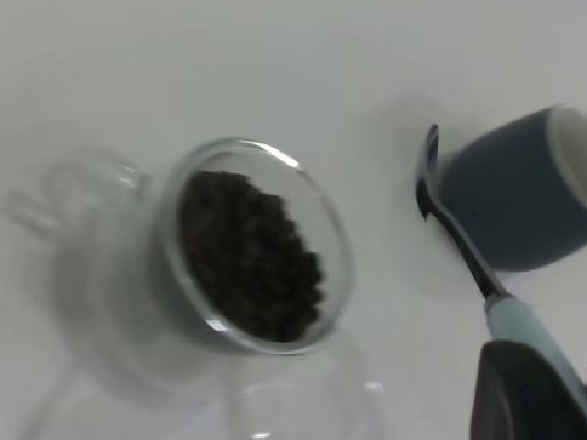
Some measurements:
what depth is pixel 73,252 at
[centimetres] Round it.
32 cm

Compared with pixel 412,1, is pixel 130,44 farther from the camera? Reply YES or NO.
NO

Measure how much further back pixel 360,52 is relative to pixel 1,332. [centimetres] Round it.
22 cm

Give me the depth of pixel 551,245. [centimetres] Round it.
45 cm

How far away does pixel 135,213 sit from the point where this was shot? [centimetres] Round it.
34 cm

